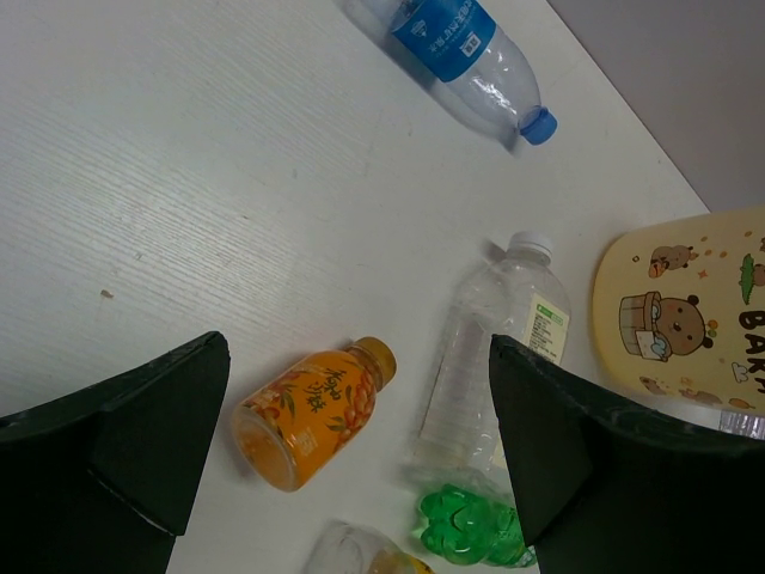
If I poke the right side of the green bottle at (x=473, y=529), as seen in the image, does it move closer to the orange bottle at (x=293, y=425)?
yes
If the camera photo were rotated 180 degrees, which side of the orange bottle at (x=293, y=425) would the green bottle at (x=473, y=529) appear on: right or left?
left
